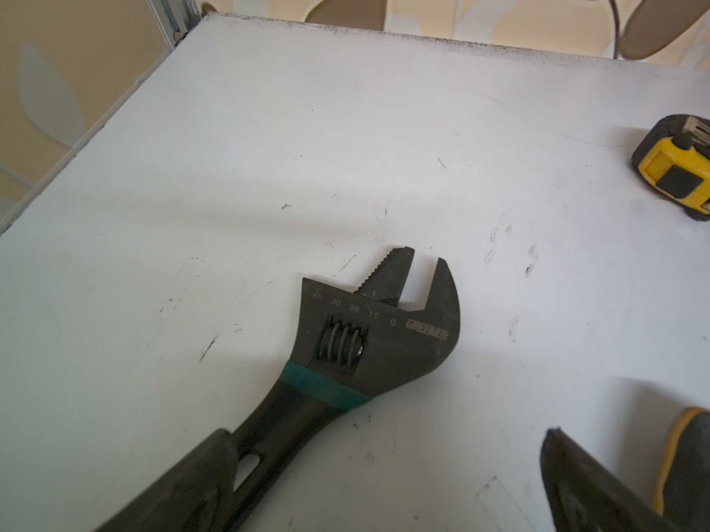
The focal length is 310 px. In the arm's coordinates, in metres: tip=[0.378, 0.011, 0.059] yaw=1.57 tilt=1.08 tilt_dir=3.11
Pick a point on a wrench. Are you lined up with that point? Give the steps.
Wrench: pixel (369, 332)
Where the gripper would land, going straight down: (381, 466)
Offset right in the picture ≈ -0.006 m
Offset up in the picture ≈ 0.050 m
Picture right, in the arm's axes = (cos(yaw), sin(yaw)) = (cos(1.57), sin(1.57)) = (0.001, 1.000)
Picture up, in the arm's axes = (-sin(yaw), cos(yaw)) = (-1.000, 0.001)
Move = offset right × picture right + offset up × picture up = -0.006 × (0.001, 1.000) + 0.050 × (-1.000, 0.001) = (-0.050, -0.006) m
Goal = tip + move = (0.378, 0.011) + (-0.050, -0.006) = (0.328, 0.005) m
Distance to move = √((-0.050)² + (-0.006)²) = 0.050 m
Lined up (within 0.02 m)? 0.050 ≥ 0.02, so no
